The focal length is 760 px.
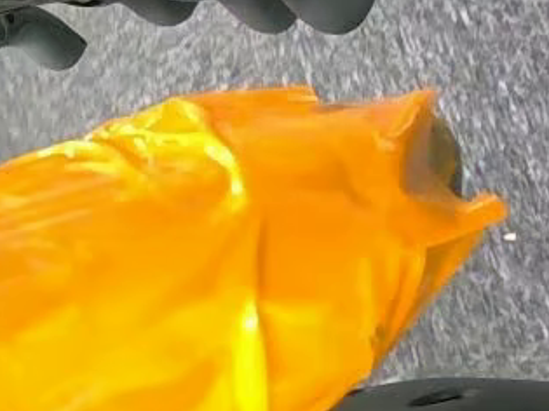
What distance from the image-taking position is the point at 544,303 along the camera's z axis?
546 mm

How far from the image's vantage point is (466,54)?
1.874ft

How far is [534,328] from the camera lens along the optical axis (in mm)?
552

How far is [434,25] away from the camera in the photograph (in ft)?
1.920

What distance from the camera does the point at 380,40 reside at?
61.3 centimetres

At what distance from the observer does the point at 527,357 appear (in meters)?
0.556

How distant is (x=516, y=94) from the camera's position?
55.1 centimetres

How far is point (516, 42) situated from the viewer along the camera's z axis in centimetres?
54.9
